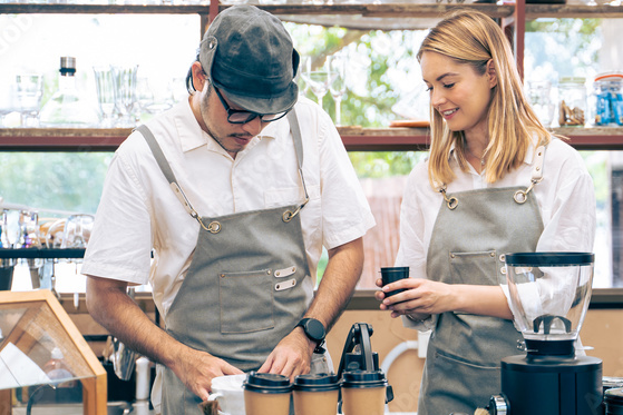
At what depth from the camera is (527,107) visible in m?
2.11

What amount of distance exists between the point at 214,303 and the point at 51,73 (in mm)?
1705

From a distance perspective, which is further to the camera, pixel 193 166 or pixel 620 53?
pixel 620 53

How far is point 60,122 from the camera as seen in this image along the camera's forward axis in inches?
125

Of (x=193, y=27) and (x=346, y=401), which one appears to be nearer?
(x=346, y=401)

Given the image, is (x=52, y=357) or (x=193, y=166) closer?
(x=52, y=357)

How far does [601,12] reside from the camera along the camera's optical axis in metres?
3.16

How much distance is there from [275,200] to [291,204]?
4cm

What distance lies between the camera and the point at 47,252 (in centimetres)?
285

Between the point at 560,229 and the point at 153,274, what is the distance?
870 millimetres

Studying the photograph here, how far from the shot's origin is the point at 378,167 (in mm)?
3628

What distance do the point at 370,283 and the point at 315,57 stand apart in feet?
2.80

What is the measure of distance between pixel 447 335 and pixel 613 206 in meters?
1.78

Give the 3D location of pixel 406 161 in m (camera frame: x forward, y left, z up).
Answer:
(3.64, -0.36, 0.18)

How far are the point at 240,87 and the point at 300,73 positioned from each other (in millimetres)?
1549

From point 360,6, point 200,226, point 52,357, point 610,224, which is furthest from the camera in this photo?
point 610,224

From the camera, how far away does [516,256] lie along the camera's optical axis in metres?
1.55

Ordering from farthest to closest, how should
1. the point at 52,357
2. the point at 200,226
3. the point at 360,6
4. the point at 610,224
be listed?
the point at 610,224 > the point at 360,6 > the point at 200,226 > the point at 52,357

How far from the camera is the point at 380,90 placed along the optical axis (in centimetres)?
348

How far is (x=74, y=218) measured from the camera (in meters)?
3.01

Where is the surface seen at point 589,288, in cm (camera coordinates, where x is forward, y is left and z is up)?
(162, -47, -14)

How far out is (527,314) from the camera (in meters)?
1.58

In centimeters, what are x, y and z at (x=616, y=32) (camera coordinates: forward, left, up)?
(358, -116, 66)
